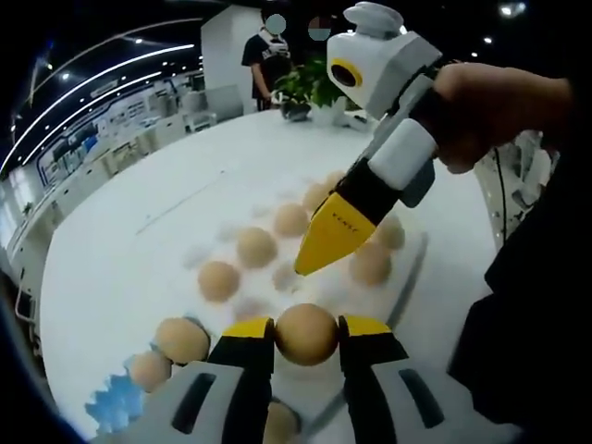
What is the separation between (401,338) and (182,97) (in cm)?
343.2

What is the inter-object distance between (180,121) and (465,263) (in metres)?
2.890

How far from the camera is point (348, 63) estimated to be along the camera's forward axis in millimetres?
95

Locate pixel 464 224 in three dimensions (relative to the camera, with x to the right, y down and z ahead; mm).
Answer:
(295, -3, 266)

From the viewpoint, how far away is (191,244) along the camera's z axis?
215mm

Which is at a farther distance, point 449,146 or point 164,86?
point 164,86

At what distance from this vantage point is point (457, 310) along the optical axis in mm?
159

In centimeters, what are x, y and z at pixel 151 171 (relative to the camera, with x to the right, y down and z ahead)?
(-50.7, -18.2, 49.7)

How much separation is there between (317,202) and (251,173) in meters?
0.224

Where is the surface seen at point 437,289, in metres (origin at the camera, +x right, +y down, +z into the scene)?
(0.161, 0.077, 0.185)

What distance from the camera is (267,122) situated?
801mm

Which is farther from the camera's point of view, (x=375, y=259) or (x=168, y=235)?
(x=168, y=235)

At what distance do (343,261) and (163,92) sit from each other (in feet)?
19.378

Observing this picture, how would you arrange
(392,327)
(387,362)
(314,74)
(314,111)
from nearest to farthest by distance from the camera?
(387,362) → (392,327) → (314,74) → (314,111)

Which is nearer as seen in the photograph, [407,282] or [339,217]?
[339,217]

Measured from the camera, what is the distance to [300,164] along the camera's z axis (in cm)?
43.5

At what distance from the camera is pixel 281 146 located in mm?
530

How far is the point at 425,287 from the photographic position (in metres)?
0.190

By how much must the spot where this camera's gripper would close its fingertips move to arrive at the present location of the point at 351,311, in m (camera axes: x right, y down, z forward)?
(0.045, 0.022, 0.028)

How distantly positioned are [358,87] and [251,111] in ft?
8.646

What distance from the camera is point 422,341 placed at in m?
0.144

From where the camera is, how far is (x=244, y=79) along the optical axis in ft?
7.077

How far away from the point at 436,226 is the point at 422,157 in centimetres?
25.4

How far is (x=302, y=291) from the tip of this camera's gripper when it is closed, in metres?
0.046

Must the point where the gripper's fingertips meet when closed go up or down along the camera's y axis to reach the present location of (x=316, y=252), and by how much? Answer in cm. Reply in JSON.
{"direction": "up", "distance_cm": 3.6}

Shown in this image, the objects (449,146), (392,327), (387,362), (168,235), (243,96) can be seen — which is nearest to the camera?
(387,362)

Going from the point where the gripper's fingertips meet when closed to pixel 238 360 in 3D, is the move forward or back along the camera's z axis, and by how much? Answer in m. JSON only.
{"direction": "back", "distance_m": 0.064}
